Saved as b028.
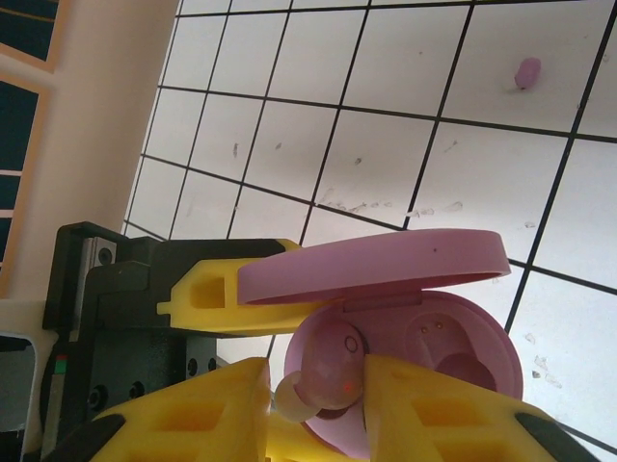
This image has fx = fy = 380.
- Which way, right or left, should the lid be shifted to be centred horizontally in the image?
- left
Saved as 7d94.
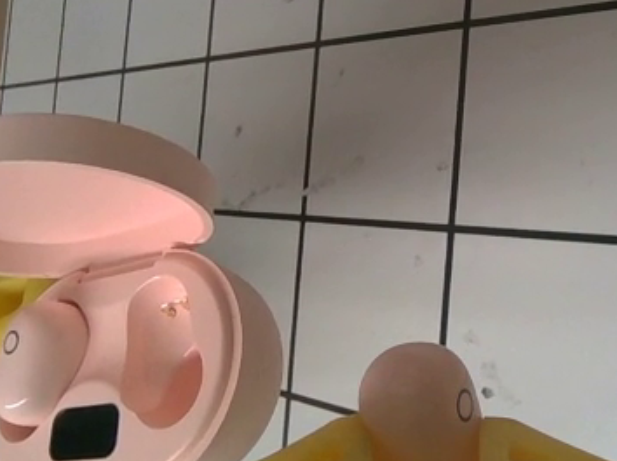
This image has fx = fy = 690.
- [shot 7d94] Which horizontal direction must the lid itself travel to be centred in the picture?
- right
